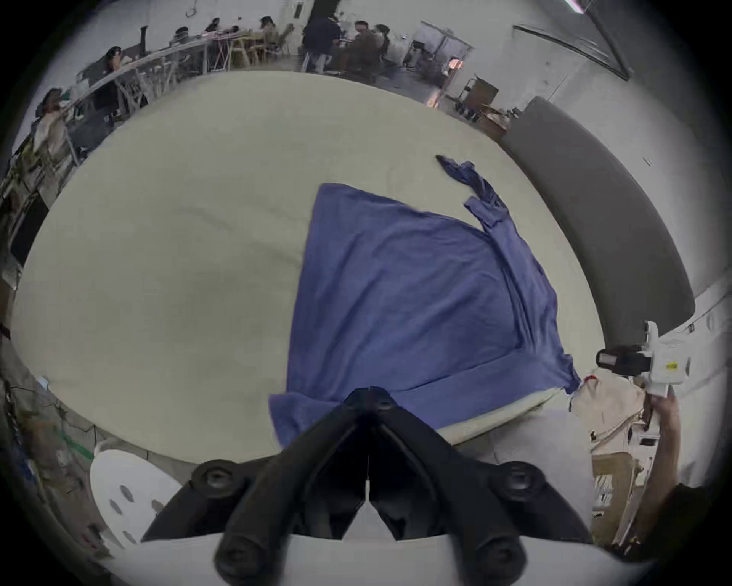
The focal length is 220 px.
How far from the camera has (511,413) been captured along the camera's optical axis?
26.1 centimetres

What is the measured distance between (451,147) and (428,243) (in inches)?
22.88

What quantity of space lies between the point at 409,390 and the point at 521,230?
0.59 m

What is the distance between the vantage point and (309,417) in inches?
7.57

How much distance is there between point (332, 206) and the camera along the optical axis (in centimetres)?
31.8

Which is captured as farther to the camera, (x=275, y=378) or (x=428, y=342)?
(x=428, y=342)

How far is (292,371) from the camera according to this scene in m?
0.21

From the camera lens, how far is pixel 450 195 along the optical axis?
451 mm

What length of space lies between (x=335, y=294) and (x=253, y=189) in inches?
8.68

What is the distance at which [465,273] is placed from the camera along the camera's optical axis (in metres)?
0.35

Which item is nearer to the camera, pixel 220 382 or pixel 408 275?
pixel 220 382

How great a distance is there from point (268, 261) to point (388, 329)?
6.70 inches

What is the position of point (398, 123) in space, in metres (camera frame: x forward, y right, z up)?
(0.590, 0.108, 0.582)

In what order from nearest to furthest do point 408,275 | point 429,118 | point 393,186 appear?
point 408,275 → point 393,186 → point 429,118

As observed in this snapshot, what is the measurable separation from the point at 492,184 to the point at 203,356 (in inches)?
33.62

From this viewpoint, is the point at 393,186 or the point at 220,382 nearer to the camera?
the point at 220,382

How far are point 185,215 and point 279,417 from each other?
0.30m

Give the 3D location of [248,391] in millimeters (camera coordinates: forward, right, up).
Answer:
(186, -120, -99)

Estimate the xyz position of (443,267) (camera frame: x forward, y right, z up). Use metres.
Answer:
(0.335, 0.125, 0.043)

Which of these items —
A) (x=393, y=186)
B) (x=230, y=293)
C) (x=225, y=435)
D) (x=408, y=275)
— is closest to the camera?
(x=225, y=435)

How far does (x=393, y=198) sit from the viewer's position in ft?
1.22

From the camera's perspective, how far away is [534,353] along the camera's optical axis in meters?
0.32

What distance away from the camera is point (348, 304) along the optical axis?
25.8cm
